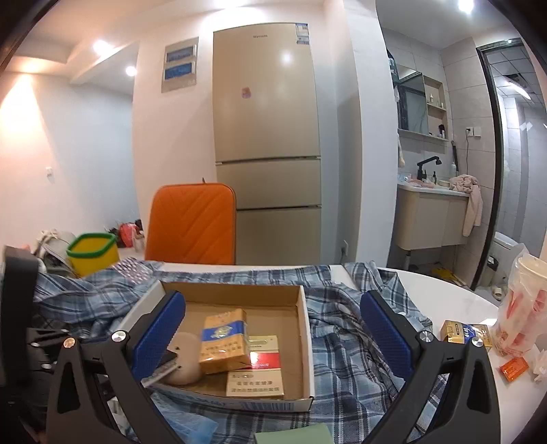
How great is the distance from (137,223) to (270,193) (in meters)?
2.543

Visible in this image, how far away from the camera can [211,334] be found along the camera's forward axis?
22.1cm

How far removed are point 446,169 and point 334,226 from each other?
4.032ft

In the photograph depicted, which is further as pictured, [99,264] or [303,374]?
[99,264]

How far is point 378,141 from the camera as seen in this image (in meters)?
0.998

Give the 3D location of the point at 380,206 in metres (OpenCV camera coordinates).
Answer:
(0.632, -0.140, 1.117)

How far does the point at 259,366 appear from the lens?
190 mm

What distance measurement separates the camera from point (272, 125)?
93.0 centimetres

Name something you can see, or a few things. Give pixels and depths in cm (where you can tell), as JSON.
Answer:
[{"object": "box", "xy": [305, 342], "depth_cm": 21.5}, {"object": "gold pack", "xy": [465, 332]}, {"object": "plastic bag", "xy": [523, 307]}]

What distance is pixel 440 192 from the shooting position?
104.8 cm

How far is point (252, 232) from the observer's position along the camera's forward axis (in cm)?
110.6

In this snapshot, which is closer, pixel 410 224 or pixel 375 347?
pixel 375 347

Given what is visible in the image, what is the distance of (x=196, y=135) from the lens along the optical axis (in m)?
1.405

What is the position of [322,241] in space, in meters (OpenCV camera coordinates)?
(0.405, 0.090, 1.685)

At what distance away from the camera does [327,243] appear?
1.696m

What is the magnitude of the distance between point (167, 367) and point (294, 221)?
95.7cm

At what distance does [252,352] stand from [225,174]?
931 mm

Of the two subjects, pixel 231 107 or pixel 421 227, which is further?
pixel 421 227
